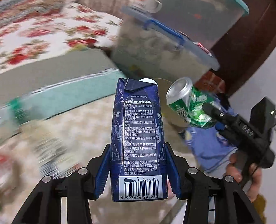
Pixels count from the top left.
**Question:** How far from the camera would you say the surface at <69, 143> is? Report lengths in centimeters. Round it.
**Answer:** 19

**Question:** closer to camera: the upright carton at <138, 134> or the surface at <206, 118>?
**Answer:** upright carton at <138, 134>

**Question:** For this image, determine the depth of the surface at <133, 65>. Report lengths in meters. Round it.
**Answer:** 0.54

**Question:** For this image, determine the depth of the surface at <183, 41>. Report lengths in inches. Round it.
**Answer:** 14

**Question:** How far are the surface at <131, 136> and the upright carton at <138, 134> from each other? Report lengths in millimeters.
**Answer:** 6

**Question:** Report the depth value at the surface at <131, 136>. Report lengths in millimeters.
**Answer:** 109

